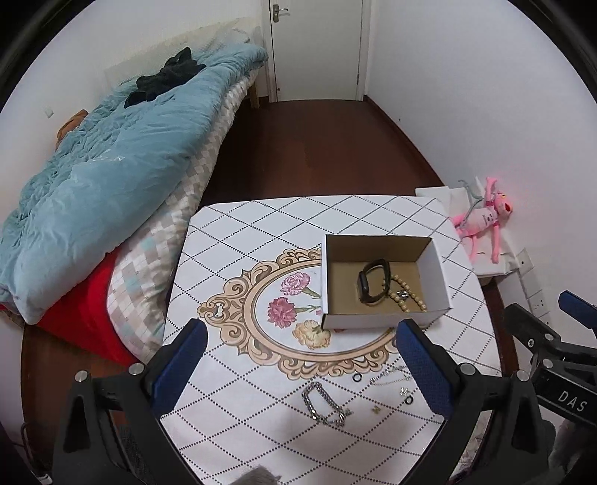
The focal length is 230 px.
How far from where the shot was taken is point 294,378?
27.7cm

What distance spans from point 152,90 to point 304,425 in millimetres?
1570

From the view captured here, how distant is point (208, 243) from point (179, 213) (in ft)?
0.453

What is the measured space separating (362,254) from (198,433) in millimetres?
374

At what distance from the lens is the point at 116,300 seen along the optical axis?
30.1 cm

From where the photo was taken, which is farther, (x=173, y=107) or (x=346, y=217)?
(x=173, y=107)

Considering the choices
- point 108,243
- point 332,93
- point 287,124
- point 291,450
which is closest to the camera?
point 291,450

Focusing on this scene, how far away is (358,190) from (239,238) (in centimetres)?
87.2

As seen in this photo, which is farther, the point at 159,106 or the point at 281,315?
the point at 159,106

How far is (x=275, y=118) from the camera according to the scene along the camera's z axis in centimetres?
162.7

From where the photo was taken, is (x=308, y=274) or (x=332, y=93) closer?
(x=308, y=274)

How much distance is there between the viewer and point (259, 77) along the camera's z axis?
160.0 cm

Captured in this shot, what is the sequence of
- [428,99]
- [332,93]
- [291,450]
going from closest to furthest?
[291,450], [428,99], [332,93]

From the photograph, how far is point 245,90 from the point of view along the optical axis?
3.368 feet

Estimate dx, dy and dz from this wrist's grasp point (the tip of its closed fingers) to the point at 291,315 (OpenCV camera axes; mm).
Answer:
(-12, 56, 198)

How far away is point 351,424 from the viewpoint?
23.8cm

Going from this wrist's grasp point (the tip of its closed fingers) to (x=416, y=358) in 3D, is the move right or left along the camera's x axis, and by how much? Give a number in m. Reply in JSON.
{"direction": "right", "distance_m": 0.051}

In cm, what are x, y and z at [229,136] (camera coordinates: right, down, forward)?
(-52.1, -86.7, 147.8)

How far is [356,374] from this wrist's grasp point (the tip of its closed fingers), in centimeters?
21.0

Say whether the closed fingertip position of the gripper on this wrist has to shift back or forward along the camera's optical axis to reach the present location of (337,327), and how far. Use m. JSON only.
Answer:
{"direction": "forward", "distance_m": 0.175}

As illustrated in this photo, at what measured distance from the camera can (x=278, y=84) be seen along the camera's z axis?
1.679 metres

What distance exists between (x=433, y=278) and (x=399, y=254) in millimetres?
70

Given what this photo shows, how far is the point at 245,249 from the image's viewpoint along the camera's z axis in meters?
0.394

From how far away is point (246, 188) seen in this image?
1.145 metres

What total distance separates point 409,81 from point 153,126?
1.491 m

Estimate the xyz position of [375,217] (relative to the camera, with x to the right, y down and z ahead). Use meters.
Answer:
(0.146, -0.070, 0.427)

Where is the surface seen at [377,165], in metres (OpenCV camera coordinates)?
(0.458, -0.526, 1.242)
